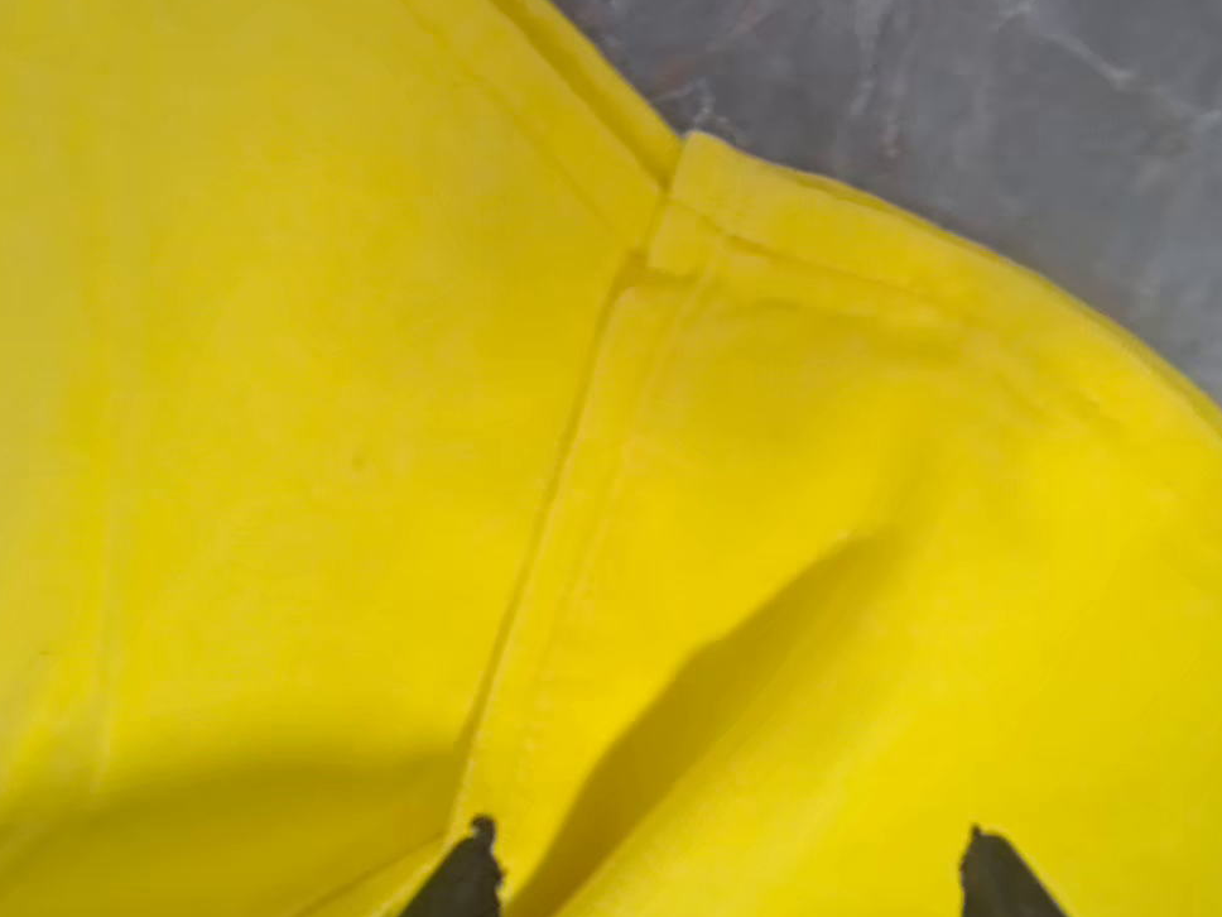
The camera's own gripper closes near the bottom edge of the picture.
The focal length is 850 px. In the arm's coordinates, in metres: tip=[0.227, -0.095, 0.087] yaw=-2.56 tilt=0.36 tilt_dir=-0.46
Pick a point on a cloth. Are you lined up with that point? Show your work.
Cloth: pixel (341, 451)
Where the gripper would land: (791, 622)
Error right in the picture ≈ -0.097 m
Error up in the picture ≈ 0.028 m
Picture right, in the arm's axes = (cos(yaw), sin(yaw)) = (cos(-2.56), sin(-2.56)) = (-0.836, -0.549)
Picture up, in the arm's axes = (-sin(yaw), cos(yaw)) = (0.549, -0.836)
Move = error right · picture right + error up · picture up = -0.097 · (-0.836, -0.549) + 0.028 · (0.549, -0.836) = (0.096, 0.030) m
Target = tip + move = (0.227, -0.095) + (0.096, 0.030) = (0.323, -0.065) m
Length of the move = √(0.096² + 0.030²) = 0.101 m
Lined up (within 0.02 m)? 0.101 ≥ 0.02, so no
